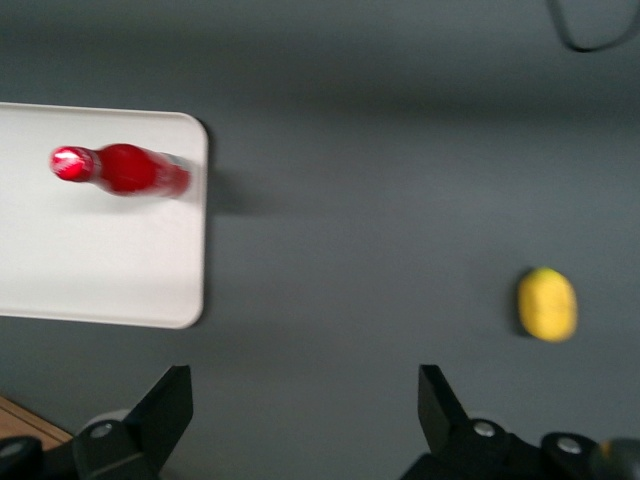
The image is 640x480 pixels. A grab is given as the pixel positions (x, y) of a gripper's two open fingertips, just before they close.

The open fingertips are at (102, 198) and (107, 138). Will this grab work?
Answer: Yes

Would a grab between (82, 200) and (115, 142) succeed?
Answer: Yes

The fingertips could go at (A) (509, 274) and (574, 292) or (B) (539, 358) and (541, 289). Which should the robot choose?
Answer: A

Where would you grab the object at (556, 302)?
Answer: [[515, 330], [565, 275]]

